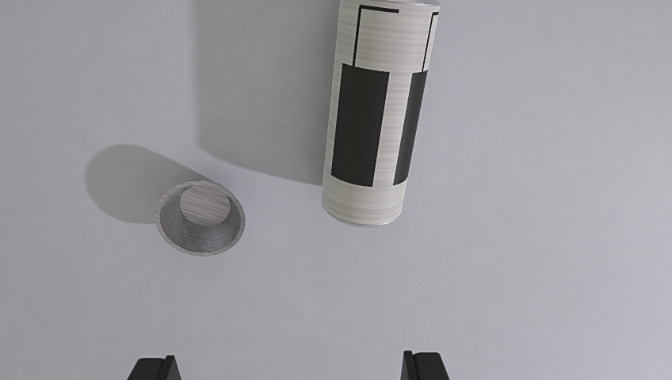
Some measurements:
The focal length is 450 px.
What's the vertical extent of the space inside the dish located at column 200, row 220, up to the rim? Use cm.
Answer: 2
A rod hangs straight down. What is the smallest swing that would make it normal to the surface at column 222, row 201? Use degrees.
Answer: 0
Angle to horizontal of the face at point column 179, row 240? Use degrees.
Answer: 68
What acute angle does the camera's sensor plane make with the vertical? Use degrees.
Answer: 62
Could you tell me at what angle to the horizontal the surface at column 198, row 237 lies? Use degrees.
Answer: 65
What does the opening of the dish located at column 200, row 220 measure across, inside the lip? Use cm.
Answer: 5
